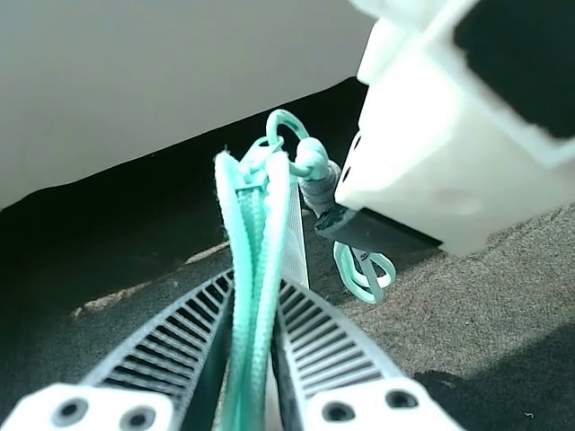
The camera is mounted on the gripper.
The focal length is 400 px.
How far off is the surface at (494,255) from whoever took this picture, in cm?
approximately 36.4 centimeters
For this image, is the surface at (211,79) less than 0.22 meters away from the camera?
no
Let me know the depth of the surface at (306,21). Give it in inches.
approximately 15.6 inches
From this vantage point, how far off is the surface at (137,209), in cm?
approximately 50.8 centimeters
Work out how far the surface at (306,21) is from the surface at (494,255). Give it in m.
approximately 0.281 meters
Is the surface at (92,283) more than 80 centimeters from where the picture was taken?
no
